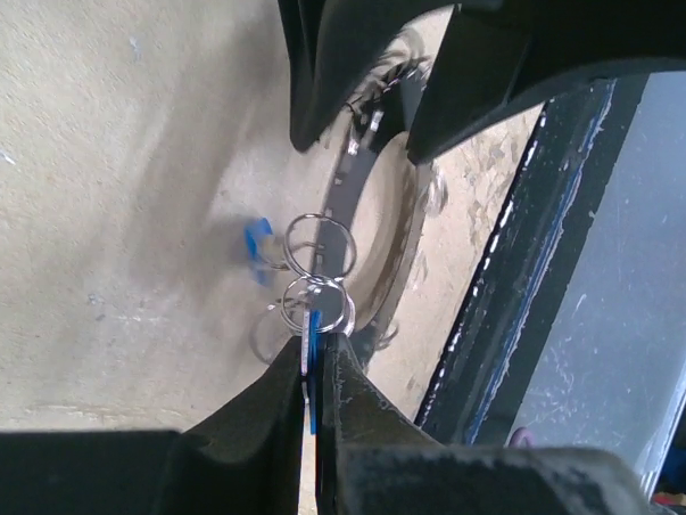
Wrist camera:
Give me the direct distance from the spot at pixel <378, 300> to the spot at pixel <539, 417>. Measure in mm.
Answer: ~233mm
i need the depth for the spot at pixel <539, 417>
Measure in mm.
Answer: ~413mm
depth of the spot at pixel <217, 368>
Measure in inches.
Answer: ~8.6in
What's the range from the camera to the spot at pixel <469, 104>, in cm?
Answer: ~16.3cm
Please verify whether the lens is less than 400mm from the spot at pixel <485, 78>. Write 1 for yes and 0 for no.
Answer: 1
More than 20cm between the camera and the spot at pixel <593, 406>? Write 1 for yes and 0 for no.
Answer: 1
